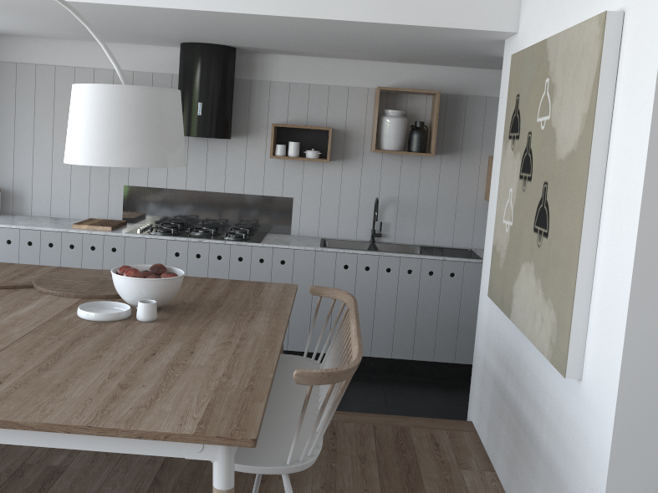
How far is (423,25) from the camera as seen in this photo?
3.77 m

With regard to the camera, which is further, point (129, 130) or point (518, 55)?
point (518, 55)

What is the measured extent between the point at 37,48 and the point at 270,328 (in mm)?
3818

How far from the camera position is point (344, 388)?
249 cm

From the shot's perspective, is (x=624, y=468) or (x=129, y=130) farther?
(x=129, y=130)

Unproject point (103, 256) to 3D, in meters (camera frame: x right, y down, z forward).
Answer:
(-1.63, 0.07, 5.33)

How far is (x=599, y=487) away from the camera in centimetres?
231

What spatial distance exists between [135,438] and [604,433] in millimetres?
1399

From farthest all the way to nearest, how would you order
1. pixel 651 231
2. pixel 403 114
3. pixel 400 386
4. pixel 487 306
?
pixel 403 114 → pixel 400 386 → pixel 487 306 → pixel 651 231

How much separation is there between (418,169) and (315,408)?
3.12m

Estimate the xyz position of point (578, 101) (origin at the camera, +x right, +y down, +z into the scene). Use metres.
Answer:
(0.87, -0.50, 2.56)

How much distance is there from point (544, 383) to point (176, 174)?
369 centimetres

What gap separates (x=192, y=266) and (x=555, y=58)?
3208mm

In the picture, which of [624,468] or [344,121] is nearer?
[624,468]

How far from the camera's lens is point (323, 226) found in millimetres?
5850

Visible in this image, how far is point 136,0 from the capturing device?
3.77 metres

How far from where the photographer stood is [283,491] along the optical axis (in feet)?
10.7

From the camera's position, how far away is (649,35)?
2149 millimetres

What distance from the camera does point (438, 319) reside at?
17.6 feet

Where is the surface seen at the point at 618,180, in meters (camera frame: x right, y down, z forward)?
(0.91, -0.21, 2.32)

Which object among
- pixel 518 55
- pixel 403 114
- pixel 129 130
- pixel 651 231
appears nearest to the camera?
pixel 651 231

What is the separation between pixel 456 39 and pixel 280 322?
2.04 metres

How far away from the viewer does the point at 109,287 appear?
3.49 meters
